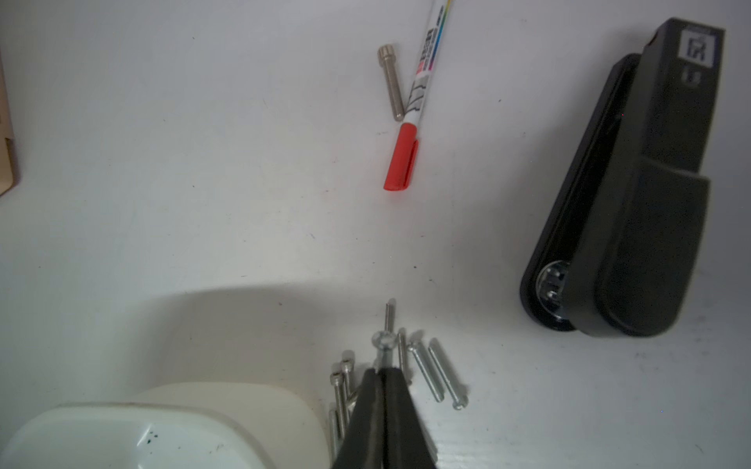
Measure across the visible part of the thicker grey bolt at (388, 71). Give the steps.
Actual size ≈ 5.5 cm
Edges: (384, 44), (397, 121)
Apparent size = √((397 - 384)² + (121 - 44)²) = 78 px
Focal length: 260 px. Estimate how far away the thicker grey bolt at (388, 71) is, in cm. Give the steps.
Depth = focal length × actual size / apparent size = 260 × 5.5 / 78 = 18.3 cm
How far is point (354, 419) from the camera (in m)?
0.071
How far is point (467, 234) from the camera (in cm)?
16.2
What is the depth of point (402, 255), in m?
0.167
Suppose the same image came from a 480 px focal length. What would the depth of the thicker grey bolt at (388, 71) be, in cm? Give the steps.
Depth = focal length × actual size / apparent size = 480 × 5.5 / 78 = 33.8 cm
